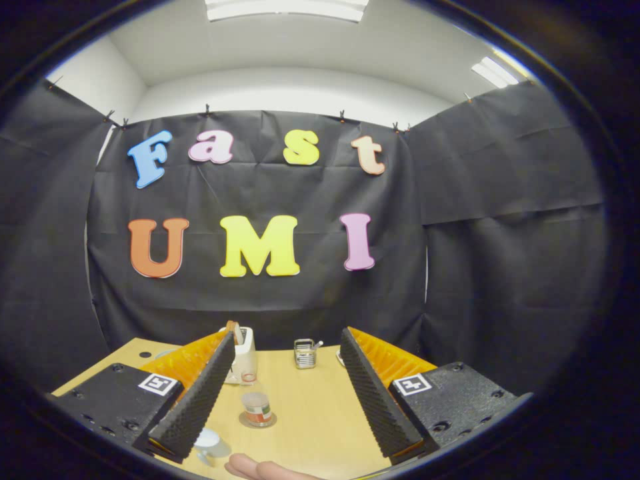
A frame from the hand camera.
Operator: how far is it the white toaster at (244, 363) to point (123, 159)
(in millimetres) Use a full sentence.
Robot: distance from the white toaster at (244, 363) to point (123, 159) is roughly 1289mm
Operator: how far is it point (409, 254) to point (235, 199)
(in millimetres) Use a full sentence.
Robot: distance from point (409, 254) to point (235, 199) is roughly 922mm
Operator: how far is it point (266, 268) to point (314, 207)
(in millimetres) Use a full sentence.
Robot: distance from point (266, 268) to point (314, 207) is roughly 385mm
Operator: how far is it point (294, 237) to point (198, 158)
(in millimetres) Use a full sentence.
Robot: distance from point (294, 237) to point (198, 158) is roughly 657mm
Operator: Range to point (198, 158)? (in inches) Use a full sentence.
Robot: From where the picture was taken, point (198, 158) is about 34.6in away.
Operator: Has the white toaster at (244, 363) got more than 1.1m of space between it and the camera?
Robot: No
